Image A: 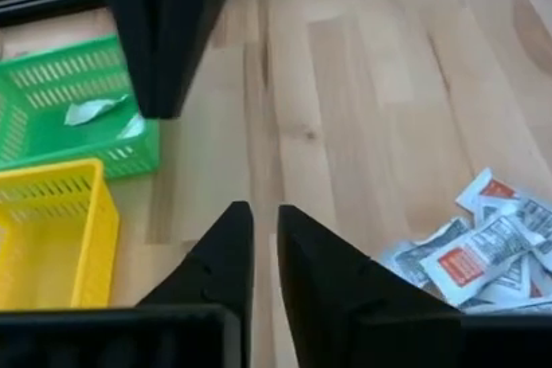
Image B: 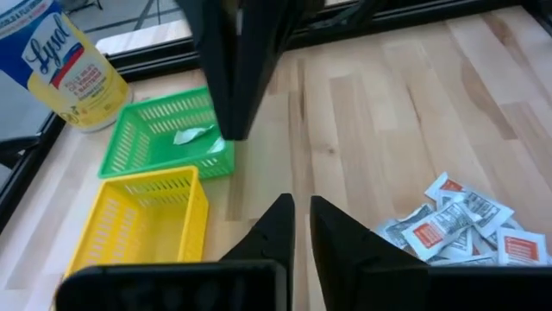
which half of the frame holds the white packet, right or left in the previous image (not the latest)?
right
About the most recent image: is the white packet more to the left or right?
right
